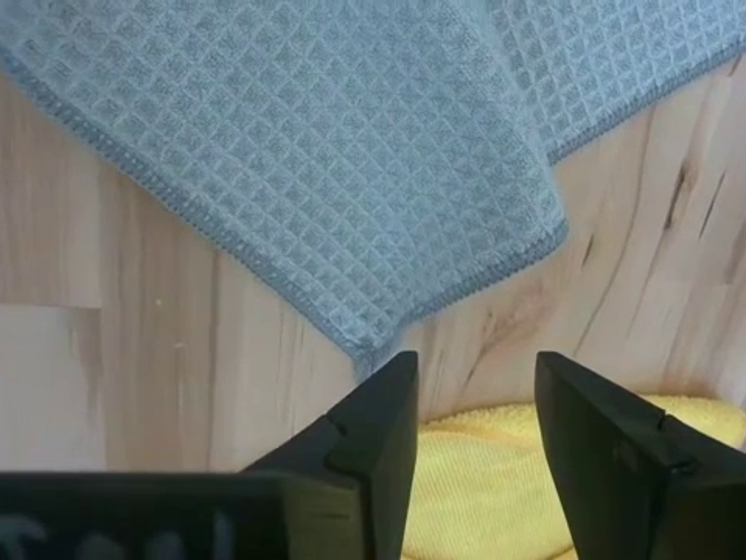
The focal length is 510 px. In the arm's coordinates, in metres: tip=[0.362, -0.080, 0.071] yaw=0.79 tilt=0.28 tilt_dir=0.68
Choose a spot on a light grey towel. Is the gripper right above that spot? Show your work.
Light grey towel: at (345, 129)
Spot straight below the gripper: (399, 254)
Offset right in the image ≈ -0.017 m
Offset up in the image ≈ 0.043 m
Image right, in the arm's axes = (cos(yaw), sin(yaw)) = (cos(0.79), sin(0.79)) = (0.704, 0.710)
Image up, in the arm's axes = (-sin(yaw), cos(yaw)) = (-0.710, 0.704)
Move = offset right · image right + offset up · image up = -0.017 · (0.704, 0.710) + 0.043 · (-0.710, 0.704) = (-0.042, 0.018) m
Target = tip + move = (0.362, -0.080) + (-0.042, 0.018) = (0.320, -0.062) m
Distance to move = √((-0.042)² + 0.018²) = 0.046 m
Lined up (within 0.02 m)? 0.046 ≥ 0.02, so no
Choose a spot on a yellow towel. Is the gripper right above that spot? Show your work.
Yellow towel: at (484, 515)
Spot straight below the gripper: (399, 254)
Offset right in the image ≈ 0.040 m
Offset up in the image ≈ -0.139 m
Image right, in the arm's axes = (cos(yaw), sin(yaw)) = (cos(0.79), sin(0.79)) = (0.704, 0.710)
Image up, in the arm's axes = (-sin(yaw), cos(yaw)) = (-0.710, 0.704)
Move = offset right · image right + offset up · image up = 0.040 · (0.704, 0.710) + (-0.139) · (-0.710, 0.704) = (0.127, -0.069) m
Target = tip + move = (0.362, -0.080) + (0.127, -0.069) = (0.489, -0.149) m
Distance to move = √(0.127² + (-0.069)²) = 0.145 m
Lined up (within 0.02 m)? 0.145 ≥ 0.02, so no
